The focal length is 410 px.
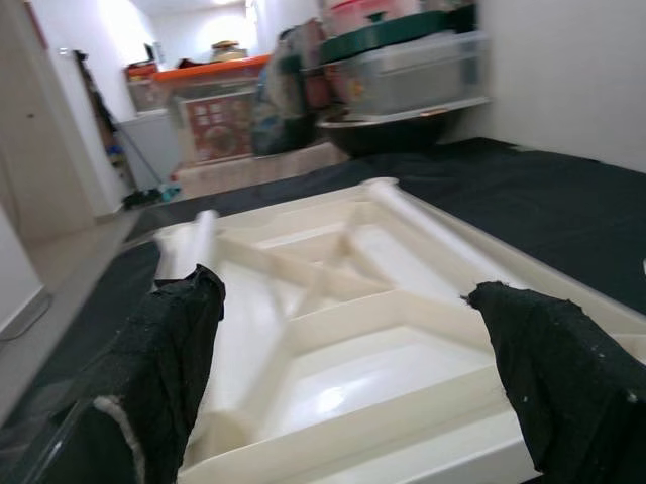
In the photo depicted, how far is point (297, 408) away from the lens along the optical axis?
11.89 inches

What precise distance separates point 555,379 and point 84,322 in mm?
533

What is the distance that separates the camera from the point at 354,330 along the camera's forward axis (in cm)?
37.0

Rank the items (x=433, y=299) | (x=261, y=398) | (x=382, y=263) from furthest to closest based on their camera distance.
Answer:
(x=382, y=263)
(x=433, y=299)
(x=261, y=398)

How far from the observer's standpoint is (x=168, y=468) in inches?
2.86

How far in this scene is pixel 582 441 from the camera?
0.219 ft

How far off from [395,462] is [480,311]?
0.577 ft

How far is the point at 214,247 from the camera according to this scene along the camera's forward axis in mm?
523

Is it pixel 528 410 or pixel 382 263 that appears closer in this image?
pixel 528 410

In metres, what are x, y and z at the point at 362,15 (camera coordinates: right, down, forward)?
(0.108, -0.691, 1.241)

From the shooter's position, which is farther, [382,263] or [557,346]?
[382,263]

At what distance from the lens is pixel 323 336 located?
1.195 ft

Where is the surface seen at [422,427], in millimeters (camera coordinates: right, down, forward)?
(58, 113, 249)

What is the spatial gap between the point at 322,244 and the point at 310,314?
163 millimetres

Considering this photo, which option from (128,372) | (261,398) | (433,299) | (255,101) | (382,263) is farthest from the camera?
(255,101)

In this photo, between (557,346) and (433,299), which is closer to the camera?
(557,346)

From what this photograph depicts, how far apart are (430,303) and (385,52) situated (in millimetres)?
703

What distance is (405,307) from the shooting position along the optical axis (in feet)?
1.219

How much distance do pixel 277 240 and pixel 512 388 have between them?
0.509 meters

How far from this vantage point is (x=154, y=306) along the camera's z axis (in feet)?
0.260

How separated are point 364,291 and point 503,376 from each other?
0.311m

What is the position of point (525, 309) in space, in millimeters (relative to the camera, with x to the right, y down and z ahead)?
(41, 14, 83)

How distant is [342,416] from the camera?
0.248 m
